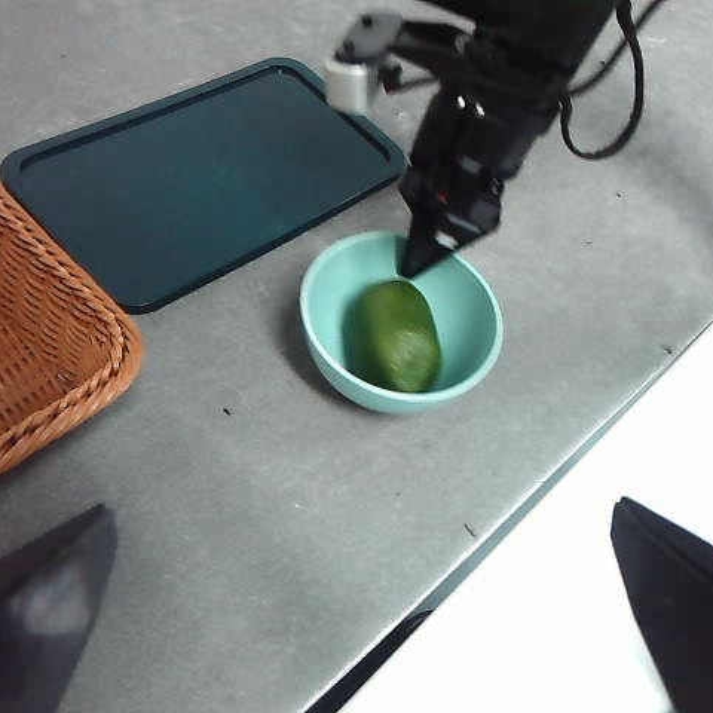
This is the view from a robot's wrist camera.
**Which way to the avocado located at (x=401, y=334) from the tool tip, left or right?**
Right, as far as I can tell.

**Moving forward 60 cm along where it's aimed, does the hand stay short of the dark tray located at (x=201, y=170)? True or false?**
false

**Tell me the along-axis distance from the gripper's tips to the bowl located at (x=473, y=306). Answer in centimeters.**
31.0 cm ahead.

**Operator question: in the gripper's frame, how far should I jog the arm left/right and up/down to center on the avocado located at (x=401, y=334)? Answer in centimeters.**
It's 2.0 cm right and 5.6 cm down in the gripper's frame.

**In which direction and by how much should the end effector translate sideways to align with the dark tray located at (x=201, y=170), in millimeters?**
125 mm left or so.

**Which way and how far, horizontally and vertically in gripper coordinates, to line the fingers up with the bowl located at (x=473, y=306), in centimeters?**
To center the bowl located at (x=473, y=306) on the tool axis, the gripper moves 6.7 cm right and 5.0 cm down.

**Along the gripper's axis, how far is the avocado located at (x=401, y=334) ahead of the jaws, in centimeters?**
27.3 cm forward.

